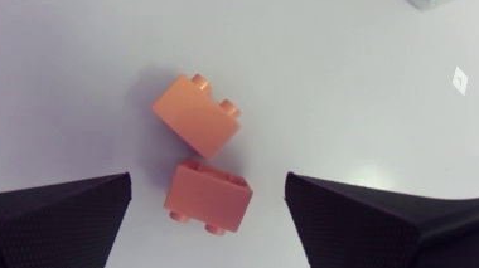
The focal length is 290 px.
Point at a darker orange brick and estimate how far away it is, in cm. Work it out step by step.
Location: (208, 193)
Endpoints: (171, 182), (244, 210)
Apparent span = √((244 − 171)² + (210 − 182)²) = 78 px
True span ≈ 3.1 cm
Distance = focal length × true span / apparent span = 290 × 3.1 / 78 = 11.5 cm
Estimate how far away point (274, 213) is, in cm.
13.7
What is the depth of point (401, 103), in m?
0.143
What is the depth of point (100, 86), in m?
0.144
